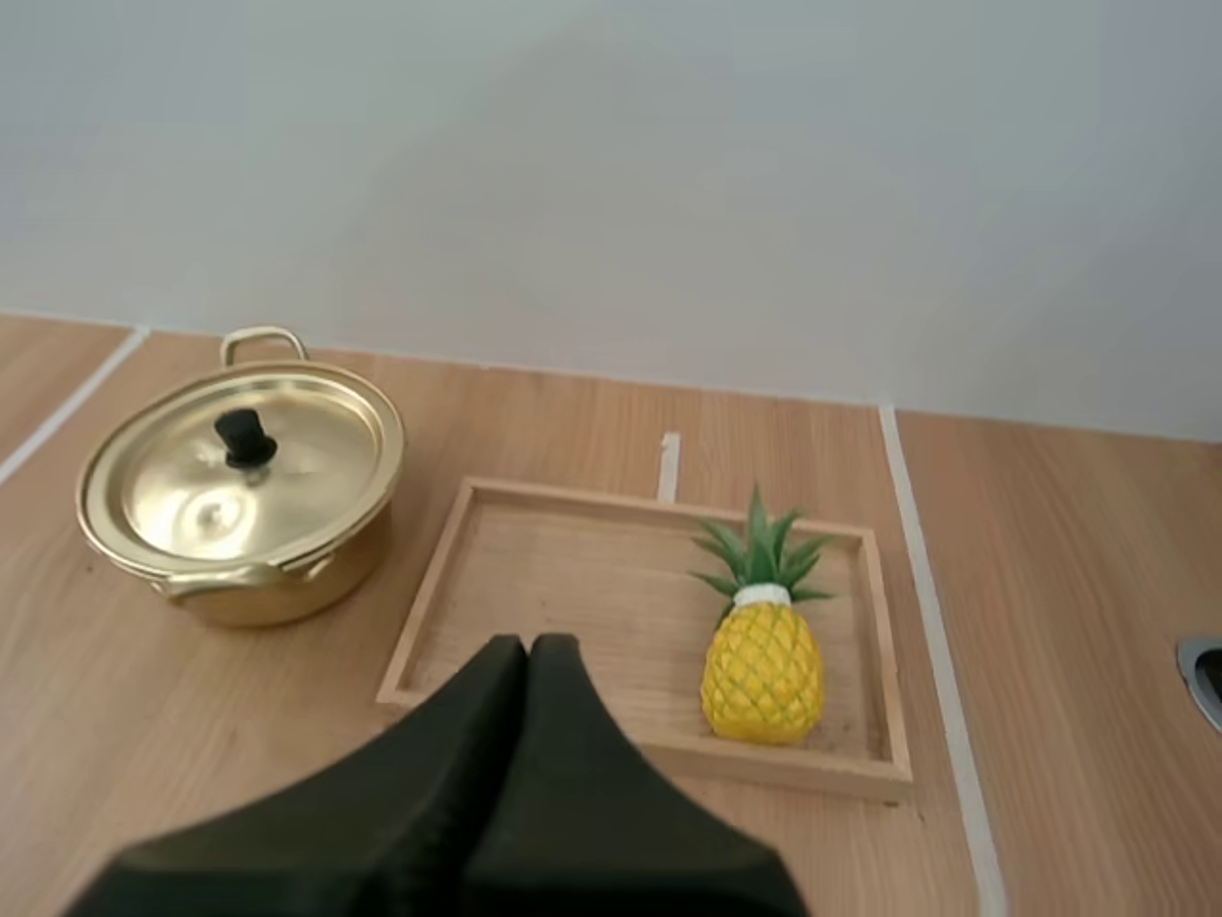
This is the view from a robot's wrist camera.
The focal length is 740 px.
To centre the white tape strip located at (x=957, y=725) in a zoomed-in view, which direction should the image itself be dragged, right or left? Left
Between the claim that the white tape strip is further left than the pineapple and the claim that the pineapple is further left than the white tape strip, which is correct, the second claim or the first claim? The second claim
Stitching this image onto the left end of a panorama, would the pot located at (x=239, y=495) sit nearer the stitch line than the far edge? No
